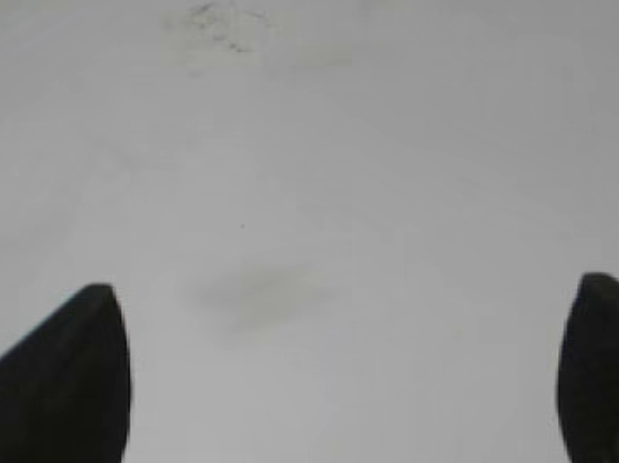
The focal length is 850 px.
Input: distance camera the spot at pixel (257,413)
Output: 35 centimeters
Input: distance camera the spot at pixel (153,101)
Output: 45 centimeters
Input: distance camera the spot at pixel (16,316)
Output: 39 centimeters
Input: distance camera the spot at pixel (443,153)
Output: 41 centimeters
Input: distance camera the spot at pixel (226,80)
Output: 46 centimeters
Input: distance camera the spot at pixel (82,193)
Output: 42 centimeters
